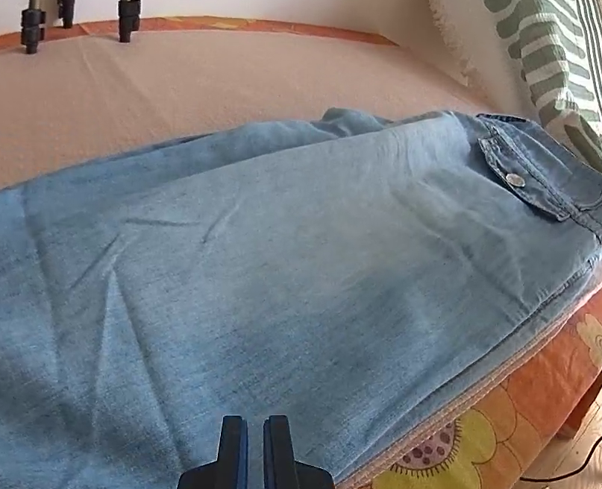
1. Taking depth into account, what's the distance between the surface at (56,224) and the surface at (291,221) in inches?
~4.7 inches
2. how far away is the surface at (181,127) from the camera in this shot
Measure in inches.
Estimated at 12.2 inches.
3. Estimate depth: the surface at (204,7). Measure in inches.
Roughly 21.3 inches.
